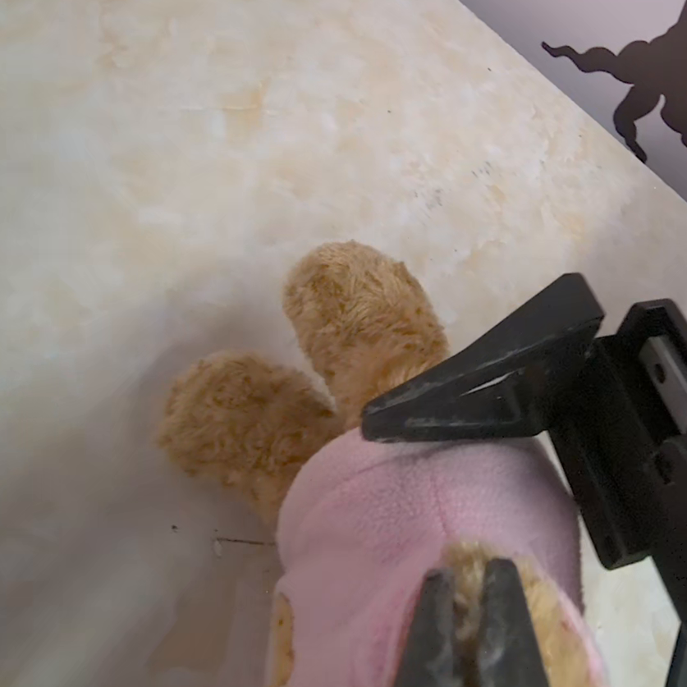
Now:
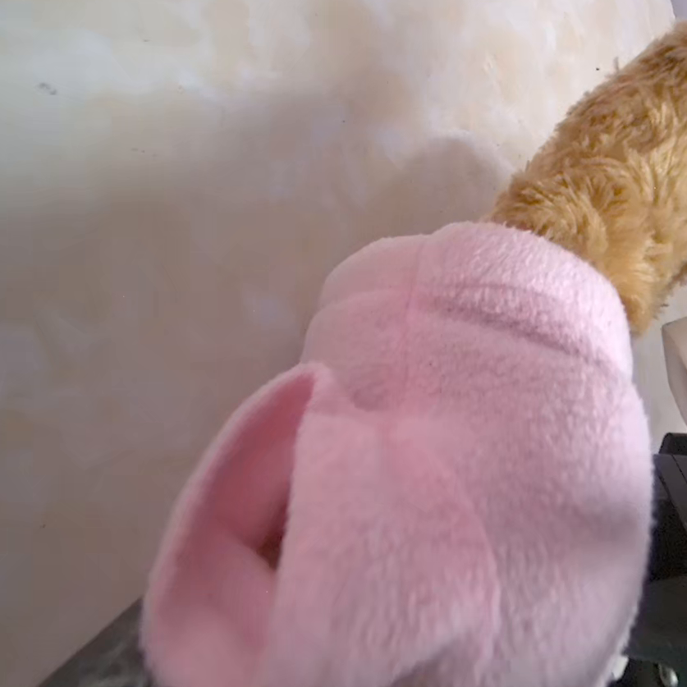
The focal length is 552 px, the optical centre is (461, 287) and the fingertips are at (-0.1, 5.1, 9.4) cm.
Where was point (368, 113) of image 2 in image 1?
[185, 288]
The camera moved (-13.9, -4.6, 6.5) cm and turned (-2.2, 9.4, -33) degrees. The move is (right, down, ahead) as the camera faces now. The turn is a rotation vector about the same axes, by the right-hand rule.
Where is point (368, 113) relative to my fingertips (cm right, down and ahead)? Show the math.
Match in image 1: (185, 288)
Lens distortion: small
Without the rotation = (185, 288) rotated by (2.2, -9.4, 33) degrees = (120, 73)
Parallax in x = 120 - 368 = -248 px
Pixels from centre = 120 - 461 = -341 px
Depth = (focal length · move right - pixels from centre · move ahead) / parallax = (552 · (-13.9) - (-341) · 6.5) / (-248) = (-7672.8 - (-2216.5)) / (-248) = -5456.3 / (-248) = 22.0 cm
Right of the camera ≈ -3.7 cm
Down from the camera ≈ -6.5 cm
Offset = (right, down, depth) - fingertips = (-3.7, -6.5, 22.0) - (-0.1, 5.1, 9.4) = (-3.6, -11.6, 12.6) cm
Between the fingers? no
